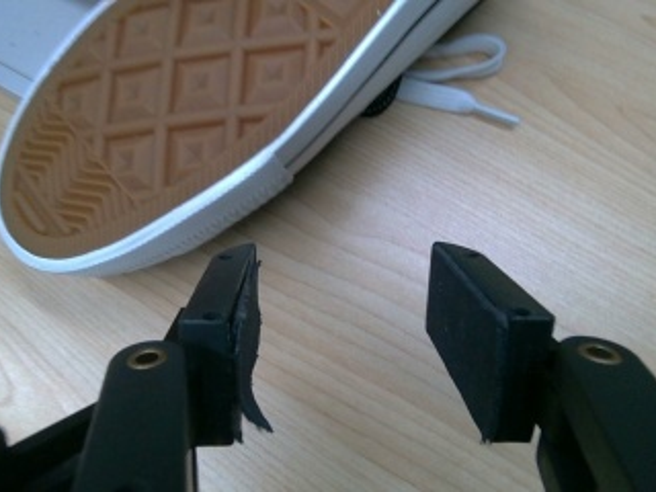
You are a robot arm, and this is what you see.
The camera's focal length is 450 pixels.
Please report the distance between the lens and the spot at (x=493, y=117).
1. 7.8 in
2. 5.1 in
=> 1. 7.8 in
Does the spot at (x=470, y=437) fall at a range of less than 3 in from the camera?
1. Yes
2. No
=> 2. No
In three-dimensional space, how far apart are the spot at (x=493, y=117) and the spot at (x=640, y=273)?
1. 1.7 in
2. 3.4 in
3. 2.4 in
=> 2. 3.4 in
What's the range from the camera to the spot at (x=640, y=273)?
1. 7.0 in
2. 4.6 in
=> 1. 7.0 in
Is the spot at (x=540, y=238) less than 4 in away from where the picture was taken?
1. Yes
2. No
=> 2. No
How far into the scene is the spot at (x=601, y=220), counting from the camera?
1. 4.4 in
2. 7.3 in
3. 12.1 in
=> 2. 7.3 in
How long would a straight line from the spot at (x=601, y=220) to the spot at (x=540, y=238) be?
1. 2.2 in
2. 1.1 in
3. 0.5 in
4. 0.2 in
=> 2. 1.1 in
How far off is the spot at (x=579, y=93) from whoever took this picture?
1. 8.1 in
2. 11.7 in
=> 1. 8.1 in
